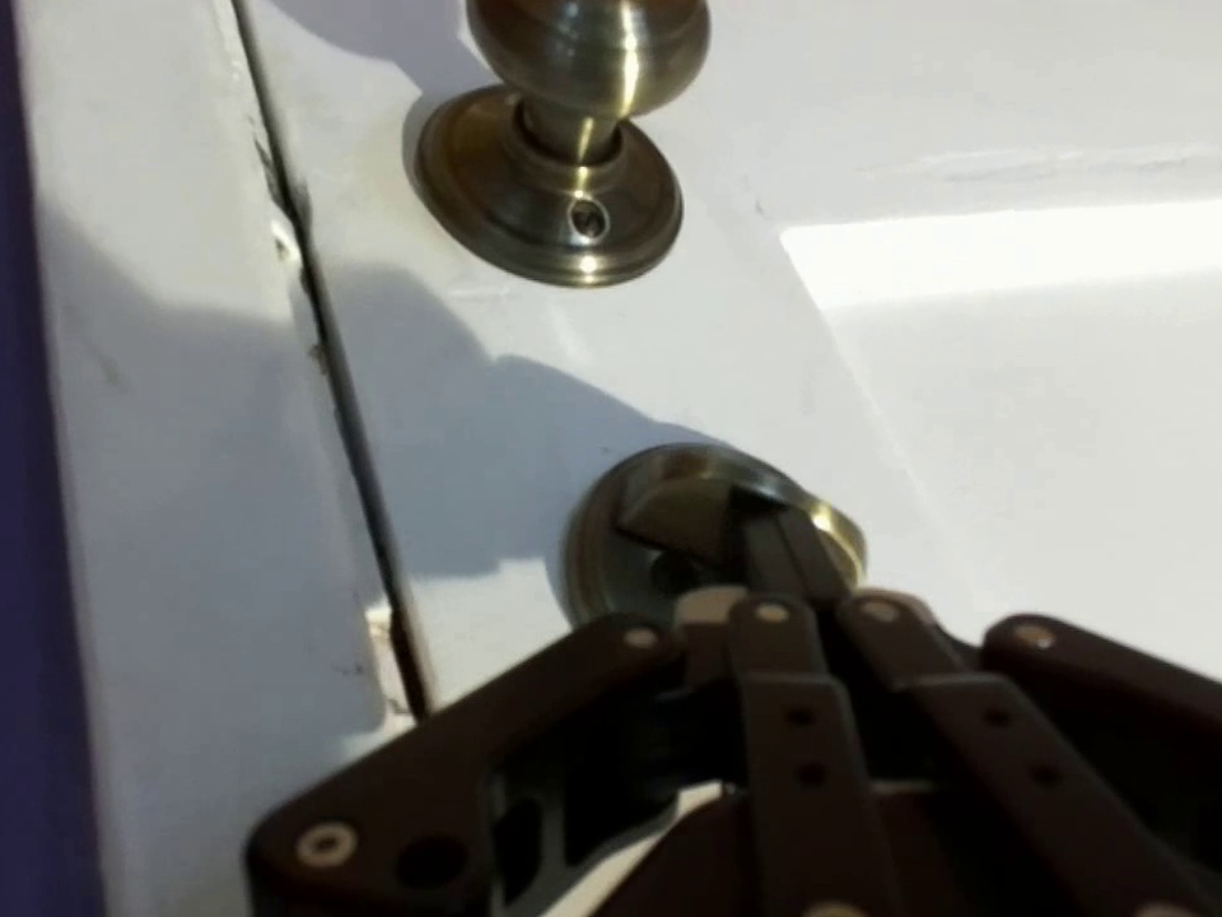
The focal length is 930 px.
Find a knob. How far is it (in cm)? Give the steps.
Location: (544, 180)
Edge pixels: (436, 112), (655, 146)
Size in pixels = sqrt((655 - 436)^2 + (146 - 112)^2) = 222 px
Actual size ≈ 5.7 cm
Distance = focal length * actual size / size in pixels = 930 * 5.7 / 222 = 23.9 cm
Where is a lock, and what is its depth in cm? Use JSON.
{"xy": [652, 524], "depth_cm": 18.2}
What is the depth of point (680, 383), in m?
0.218
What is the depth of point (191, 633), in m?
0.142
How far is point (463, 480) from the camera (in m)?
0.189
